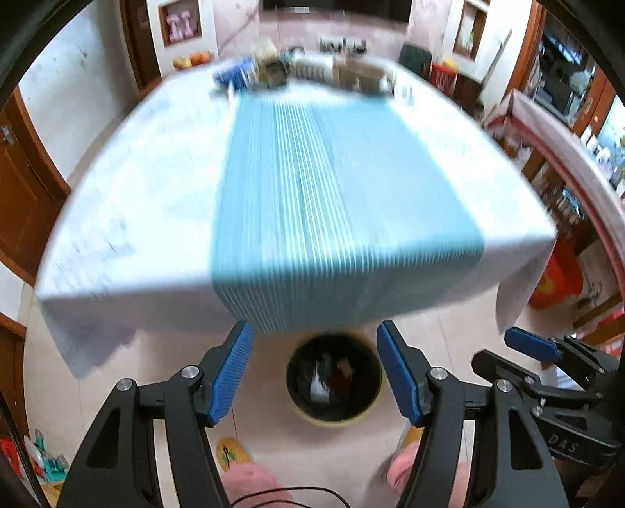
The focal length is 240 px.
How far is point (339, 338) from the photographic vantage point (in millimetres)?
609

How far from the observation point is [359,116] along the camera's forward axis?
0.268m

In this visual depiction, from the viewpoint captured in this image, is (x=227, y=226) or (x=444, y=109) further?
(x=444, y=109)

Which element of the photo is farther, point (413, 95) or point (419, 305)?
point (413, 95)

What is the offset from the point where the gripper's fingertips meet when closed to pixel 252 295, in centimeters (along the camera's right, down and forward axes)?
(-4.2, -1.3, 3.8)

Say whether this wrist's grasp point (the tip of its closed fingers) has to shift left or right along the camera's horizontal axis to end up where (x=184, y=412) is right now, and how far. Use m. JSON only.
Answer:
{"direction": "left", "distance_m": 0.038}

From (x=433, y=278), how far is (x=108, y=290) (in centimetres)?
27.7

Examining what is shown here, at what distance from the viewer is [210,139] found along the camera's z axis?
23.3cm

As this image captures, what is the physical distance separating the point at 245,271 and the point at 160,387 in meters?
0.098

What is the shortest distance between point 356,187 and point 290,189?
57 mm

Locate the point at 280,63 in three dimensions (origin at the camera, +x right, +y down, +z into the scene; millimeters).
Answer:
(-49, -315, 277)

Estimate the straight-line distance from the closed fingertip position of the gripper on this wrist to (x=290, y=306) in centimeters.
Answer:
6.3

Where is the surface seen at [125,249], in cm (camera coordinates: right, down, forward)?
(-15.7, -1.3, 15.9)

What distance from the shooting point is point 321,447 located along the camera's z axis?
592 mm

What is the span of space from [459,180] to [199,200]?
0.263 metres

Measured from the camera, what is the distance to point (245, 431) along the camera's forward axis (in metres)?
0.607

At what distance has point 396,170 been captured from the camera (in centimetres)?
21.3

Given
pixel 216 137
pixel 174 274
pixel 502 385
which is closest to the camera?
pixel 502 385

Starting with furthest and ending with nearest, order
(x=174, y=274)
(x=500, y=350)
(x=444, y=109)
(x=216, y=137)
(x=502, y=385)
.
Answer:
1. (x=500, y=350)
2. (x=444, y=109)
3. (x=216, y=137)
4. (x=174, y=274)
5. (x=502, y=385)

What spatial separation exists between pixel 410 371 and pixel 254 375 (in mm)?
731

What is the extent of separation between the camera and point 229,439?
58.6cm

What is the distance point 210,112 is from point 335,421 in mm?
628

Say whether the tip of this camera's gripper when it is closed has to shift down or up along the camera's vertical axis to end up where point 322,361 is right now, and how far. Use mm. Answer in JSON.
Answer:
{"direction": "down", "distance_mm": 249}

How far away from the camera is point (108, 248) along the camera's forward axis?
0.522ft

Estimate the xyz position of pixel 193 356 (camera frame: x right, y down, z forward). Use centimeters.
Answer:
(-40.3, 31.0, 70.7)

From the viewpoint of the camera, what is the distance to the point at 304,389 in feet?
2.047

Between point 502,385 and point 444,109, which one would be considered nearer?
point 502,385
